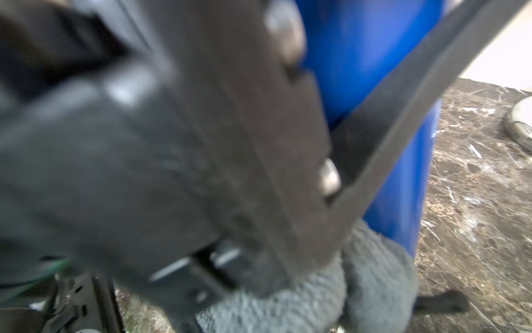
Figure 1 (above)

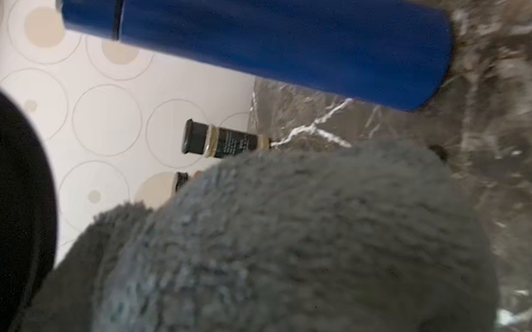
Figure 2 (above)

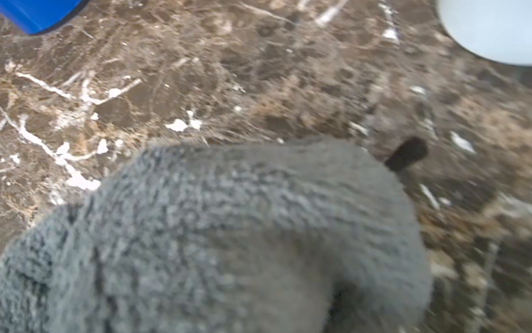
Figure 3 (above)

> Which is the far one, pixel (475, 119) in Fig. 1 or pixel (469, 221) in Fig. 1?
Pixel (475, 119) in Fig. 1.
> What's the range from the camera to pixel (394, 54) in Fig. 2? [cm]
23.6 cm.
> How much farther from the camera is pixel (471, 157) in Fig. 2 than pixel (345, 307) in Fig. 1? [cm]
16.3 cm.
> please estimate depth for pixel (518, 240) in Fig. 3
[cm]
18.0 cm.
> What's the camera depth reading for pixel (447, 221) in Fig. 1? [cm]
24.2 cm.
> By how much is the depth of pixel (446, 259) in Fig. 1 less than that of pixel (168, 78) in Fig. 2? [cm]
40.2 cm.
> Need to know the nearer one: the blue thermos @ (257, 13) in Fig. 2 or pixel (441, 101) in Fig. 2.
The blue thermos @ (257, 13) in Fig. 2.
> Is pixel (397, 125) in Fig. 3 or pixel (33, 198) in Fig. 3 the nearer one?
Pixel (397, 125) in Fig. 3.
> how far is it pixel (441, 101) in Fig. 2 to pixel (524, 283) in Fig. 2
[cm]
10.2 cm.
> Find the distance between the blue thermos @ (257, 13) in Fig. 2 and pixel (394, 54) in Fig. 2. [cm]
8.4 cm.
